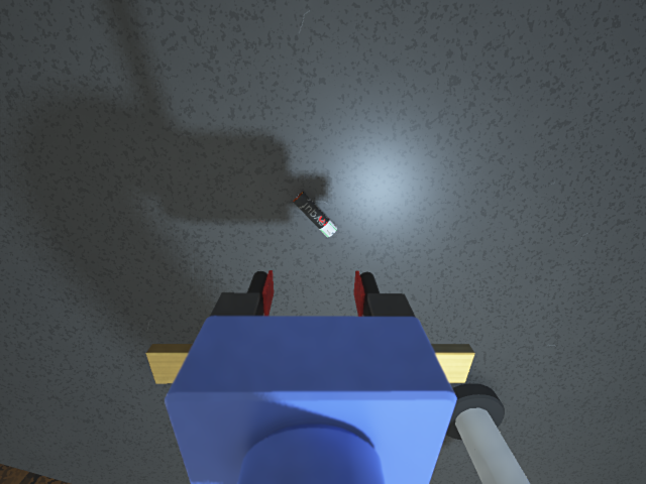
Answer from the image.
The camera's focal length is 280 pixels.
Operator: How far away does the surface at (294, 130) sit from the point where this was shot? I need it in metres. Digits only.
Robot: 0.258
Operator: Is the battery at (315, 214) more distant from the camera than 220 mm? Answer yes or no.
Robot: Yes.
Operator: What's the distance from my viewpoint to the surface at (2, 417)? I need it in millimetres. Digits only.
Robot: 390
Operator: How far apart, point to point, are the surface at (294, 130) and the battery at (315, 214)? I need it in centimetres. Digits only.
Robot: 7.8
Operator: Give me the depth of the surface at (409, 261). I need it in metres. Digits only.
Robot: 0.313
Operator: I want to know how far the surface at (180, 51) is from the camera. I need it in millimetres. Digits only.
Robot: 232
